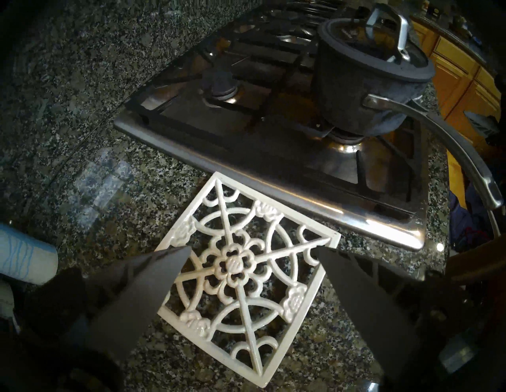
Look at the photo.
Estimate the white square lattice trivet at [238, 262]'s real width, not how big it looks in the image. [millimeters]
Roughly 170 mm.
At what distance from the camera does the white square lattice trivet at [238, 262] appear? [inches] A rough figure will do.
Depth: 8 in.
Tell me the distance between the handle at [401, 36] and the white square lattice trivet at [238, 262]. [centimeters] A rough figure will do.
Somewhere around 30 cm.
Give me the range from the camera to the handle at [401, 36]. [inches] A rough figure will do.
Roughly 6 in from the viewpoint.
